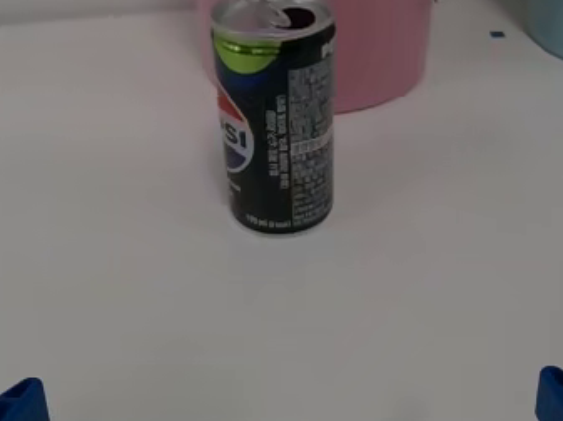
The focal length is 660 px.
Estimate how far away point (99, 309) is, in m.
0.277
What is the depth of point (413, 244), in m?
0.306
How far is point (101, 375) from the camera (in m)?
0.247
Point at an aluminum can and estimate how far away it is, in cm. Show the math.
Position in the image: (276, 112)
Edges: (219, 110), (333, 110)
Size in pixels = 333 - 219 = 114 px
Real size: about 4.9 cm
Depth = focal length * real size / size in pixels = 660 * 4.9 / 114 = 28.4 cm
